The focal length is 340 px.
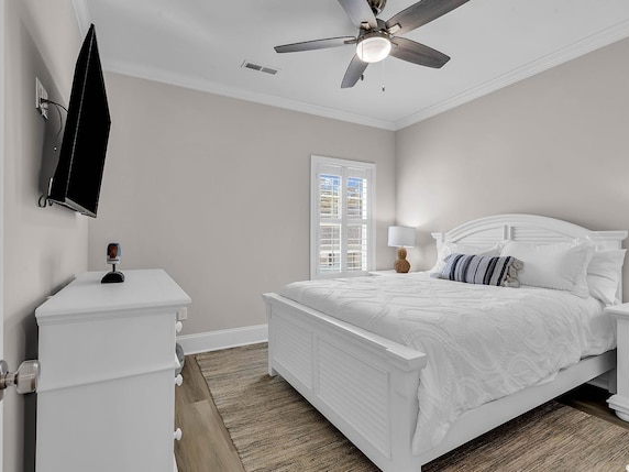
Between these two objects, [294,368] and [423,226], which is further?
[423,226]

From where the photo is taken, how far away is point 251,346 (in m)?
3.60

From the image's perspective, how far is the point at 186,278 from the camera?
3378 mm

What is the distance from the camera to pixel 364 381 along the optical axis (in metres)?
1.72

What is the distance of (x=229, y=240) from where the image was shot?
3618 millimetres

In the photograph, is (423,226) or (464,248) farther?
(423,226)

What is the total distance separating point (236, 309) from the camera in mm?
3645

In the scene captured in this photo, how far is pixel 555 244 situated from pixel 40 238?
3.43 m

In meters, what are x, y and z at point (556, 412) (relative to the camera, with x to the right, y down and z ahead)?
(1.60, 1.16, 2.25)

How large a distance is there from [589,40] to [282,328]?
3446 millimetres

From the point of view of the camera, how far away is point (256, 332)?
3.73 meters

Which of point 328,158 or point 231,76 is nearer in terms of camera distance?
point 231,76

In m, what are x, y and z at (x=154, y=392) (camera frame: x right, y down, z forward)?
(-0.57, 0.56, 1.18)

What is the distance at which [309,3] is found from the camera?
2308mm

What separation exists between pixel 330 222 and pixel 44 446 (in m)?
3.54

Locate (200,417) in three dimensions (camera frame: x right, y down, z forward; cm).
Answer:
(-75, 120, 219)

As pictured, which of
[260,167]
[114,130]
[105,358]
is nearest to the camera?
[105,358]

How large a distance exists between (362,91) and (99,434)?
3736 millimetres

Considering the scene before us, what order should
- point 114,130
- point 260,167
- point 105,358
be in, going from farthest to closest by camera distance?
point 260,167
point 114,130
point 105,358

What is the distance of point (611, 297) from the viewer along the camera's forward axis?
257cm

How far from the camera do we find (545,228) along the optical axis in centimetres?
307

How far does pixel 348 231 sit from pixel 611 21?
306cm

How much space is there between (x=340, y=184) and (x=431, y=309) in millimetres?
2804
